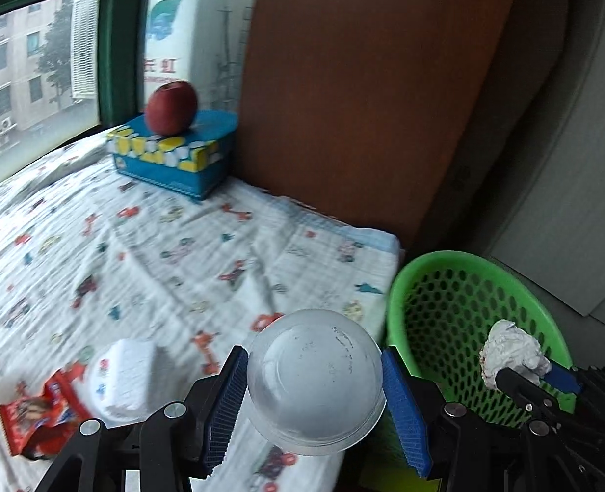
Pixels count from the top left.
Q: Say whether the spot at 538,233 is located less than 30 in from the camera that shot this. (yes/no)
A: yes
Q: Is the camera closer to the spot at 177,432 than to the spot at 81,297? (yes/no)
A: yes
Q: Range to the spot at 303,339, in inches? Number only.
A: 4.8
Q: What is the depth value of the spot at 98,259, in inches? Number only.
A: 12.7
Q: How far back from the lens is the spot at 224,287, in inches? Number only.
A: 12.8
Q: Give me the range from the camera to the spot at 64,370. Give it in inches. Number only.
A: 8.4
Q: How far is the spot at 81,297 located from the spot at 64,370, in inches? Number only.
A: 3.6
